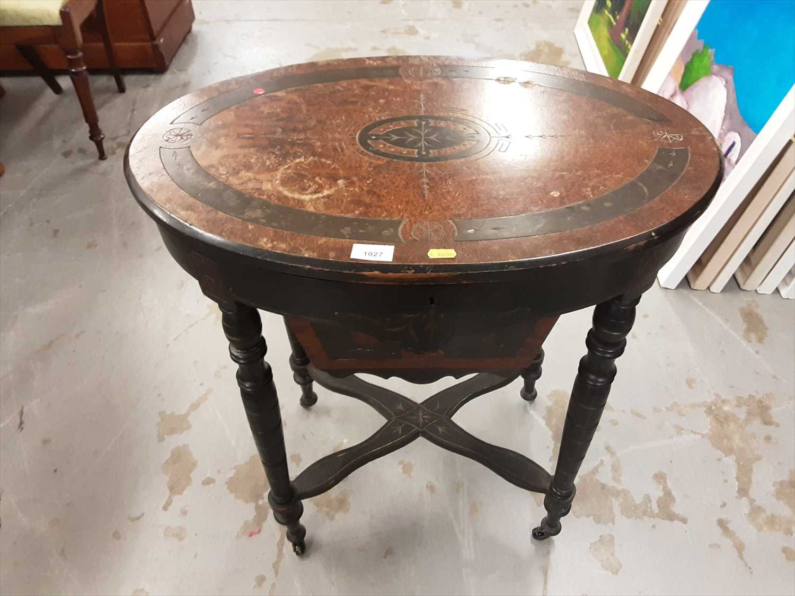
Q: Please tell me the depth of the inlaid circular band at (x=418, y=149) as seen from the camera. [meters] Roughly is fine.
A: 1.0
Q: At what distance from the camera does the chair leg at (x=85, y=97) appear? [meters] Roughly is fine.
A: 2.0
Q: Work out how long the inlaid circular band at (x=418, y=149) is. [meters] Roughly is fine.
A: 0.6
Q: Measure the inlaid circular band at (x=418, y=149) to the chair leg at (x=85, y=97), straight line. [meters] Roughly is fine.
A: 1.4
